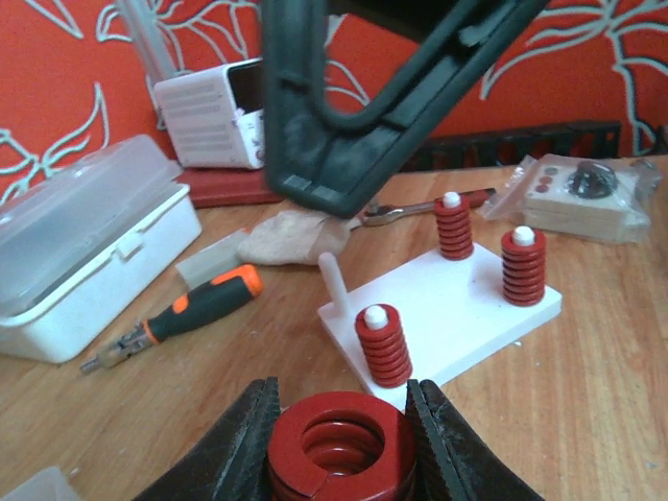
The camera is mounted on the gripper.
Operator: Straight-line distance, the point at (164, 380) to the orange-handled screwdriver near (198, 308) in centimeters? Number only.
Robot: 7.1
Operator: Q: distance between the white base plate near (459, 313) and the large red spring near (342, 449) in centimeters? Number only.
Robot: 24.4
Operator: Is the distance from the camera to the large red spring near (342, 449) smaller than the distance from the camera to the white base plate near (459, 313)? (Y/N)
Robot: Y.
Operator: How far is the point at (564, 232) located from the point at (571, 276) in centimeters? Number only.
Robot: 5.9
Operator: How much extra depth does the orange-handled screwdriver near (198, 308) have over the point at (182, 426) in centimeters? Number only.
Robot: 7.8
